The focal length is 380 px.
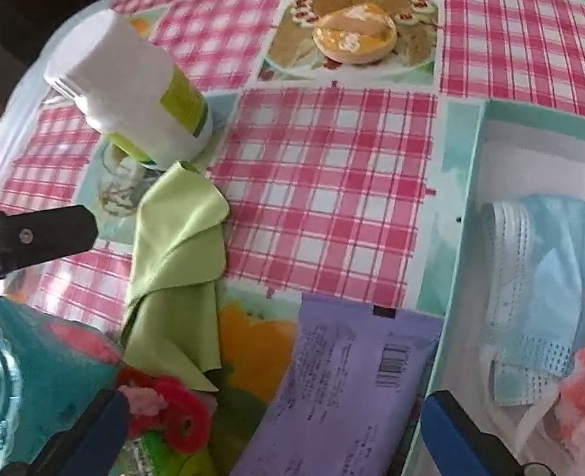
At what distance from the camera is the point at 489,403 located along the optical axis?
12.8 centimetres

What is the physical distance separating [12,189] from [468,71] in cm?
38.8

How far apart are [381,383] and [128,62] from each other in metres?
0.184

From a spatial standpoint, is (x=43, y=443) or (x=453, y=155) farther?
(x=453, y=155)

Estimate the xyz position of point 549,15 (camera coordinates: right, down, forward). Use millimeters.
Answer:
(177, -159, 186)

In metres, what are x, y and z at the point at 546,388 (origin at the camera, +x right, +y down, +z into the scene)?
(0.097, 0.053, 0.112)

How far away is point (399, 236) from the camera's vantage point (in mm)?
173

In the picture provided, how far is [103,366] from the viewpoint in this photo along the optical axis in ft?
0.493

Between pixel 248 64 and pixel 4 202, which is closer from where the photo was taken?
pixel 248 64

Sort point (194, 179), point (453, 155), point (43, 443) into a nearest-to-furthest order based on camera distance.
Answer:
1. point (43, 443)
2. point (453, 155)
3. point (194, 179)

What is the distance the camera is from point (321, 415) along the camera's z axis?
0.445ft

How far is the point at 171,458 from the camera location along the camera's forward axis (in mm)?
129

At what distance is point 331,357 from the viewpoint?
5.96 inches

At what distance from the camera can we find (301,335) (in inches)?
6.28

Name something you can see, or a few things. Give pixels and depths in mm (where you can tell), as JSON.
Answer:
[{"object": "white tray", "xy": [470, 242]}, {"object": "red-and-pink scrunchie", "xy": [165, 408], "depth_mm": 135}, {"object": "blue face mask", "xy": [558, 273], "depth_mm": 123}, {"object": "purple packet", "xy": [340, 417], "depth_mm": 132}]

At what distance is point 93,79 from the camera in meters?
0.154

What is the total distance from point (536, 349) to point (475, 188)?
7.0cm

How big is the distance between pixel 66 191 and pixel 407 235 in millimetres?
254
